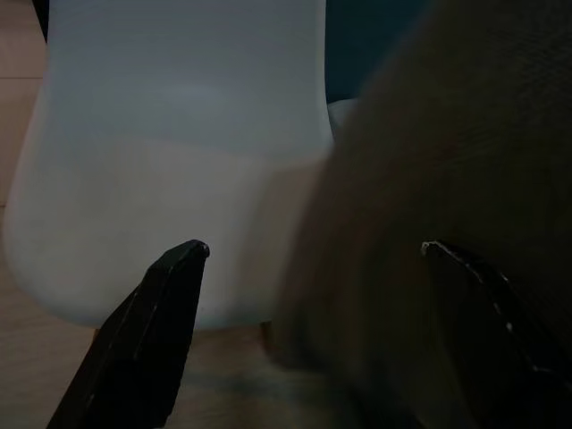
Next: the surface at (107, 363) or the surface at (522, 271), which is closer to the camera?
The surface at (107, 363).

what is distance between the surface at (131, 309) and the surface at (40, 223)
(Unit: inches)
~14.6 in.

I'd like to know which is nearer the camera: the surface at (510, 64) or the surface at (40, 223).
The surface at (510, 64).

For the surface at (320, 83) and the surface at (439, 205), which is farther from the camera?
The surface at (320, 83).

